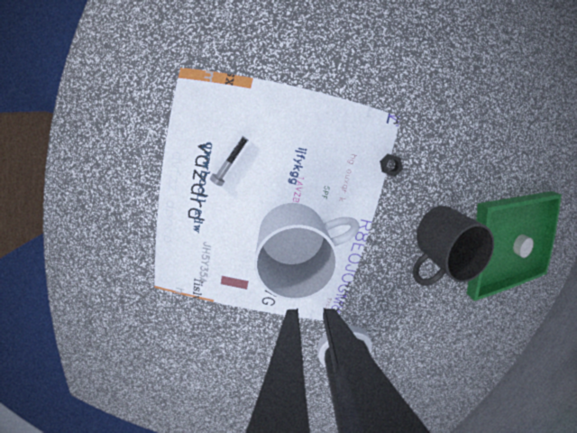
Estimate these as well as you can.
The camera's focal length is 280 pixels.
- how far in front of the tool tip is the mug at x=463, y=251, along the approach
- Something like 20.1 cm.
- Figure out whether the mug at x=463, y=251 lies left or right of the hand.
- Going by the photo, right.
- Please tell me how far I should go up or down in the end effector's frame to center on the nut at x=397, y=164.
- The nut at x=397, y=164 is 6.0 cm up.
- If the gripper were to line up with the bolt at x=228, y=162, would it shift left or right?
- Left.
